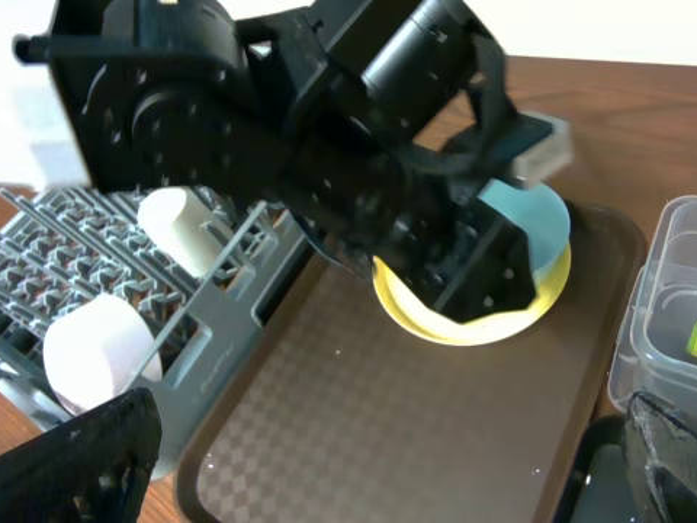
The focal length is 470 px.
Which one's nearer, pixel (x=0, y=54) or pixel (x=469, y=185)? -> pixel (x=0, y=54)
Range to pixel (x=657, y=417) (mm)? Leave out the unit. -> 80
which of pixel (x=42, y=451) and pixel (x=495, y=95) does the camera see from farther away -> pixel (x=495, y=95)
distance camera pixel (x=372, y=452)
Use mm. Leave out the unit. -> 386
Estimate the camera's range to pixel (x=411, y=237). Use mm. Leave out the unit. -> 251
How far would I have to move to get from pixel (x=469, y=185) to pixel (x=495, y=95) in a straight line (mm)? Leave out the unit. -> 50
